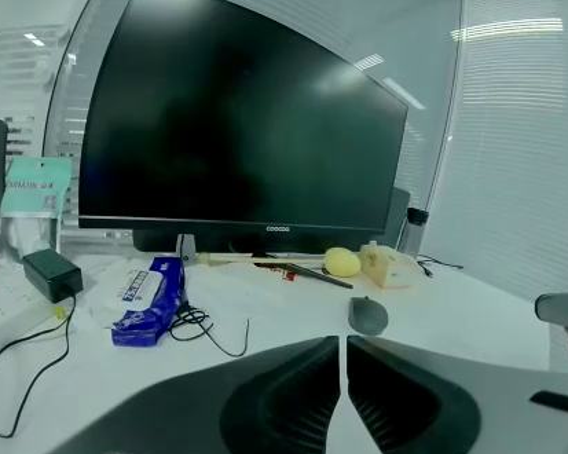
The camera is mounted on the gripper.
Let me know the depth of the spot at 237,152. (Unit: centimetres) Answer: roughly 31.5 centimetres
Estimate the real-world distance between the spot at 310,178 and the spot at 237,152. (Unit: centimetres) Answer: roughly 13.5 centimetres
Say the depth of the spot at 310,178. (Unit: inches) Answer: roughly 14.8 inches
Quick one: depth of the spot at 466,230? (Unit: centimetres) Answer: roughly 63.6 centimetres
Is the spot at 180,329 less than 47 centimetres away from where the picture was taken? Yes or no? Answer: yes
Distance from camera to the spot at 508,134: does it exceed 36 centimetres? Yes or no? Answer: yes
